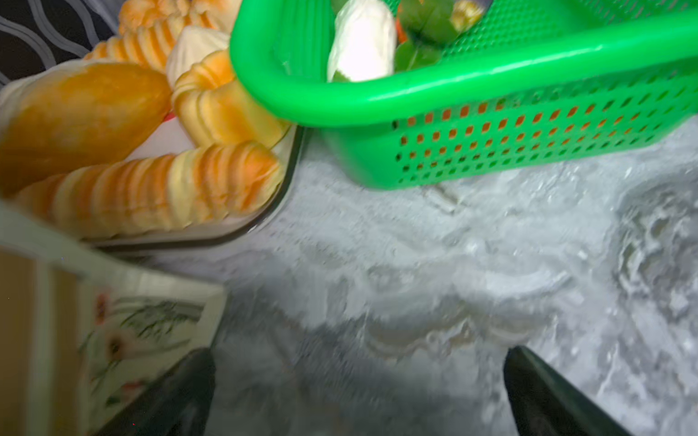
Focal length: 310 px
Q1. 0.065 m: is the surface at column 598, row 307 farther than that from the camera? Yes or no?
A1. yes

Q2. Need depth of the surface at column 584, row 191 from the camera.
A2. It's roughly 0.167 m from the lens.

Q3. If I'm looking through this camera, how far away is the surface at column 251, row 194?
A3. I'd estimate 0.187 m.

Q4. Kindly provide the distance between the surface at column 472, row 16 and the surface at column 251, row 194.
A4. approx 0.198 m

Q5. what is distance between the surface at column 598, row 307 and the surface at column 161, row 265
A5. That's roughly 0.239 m.

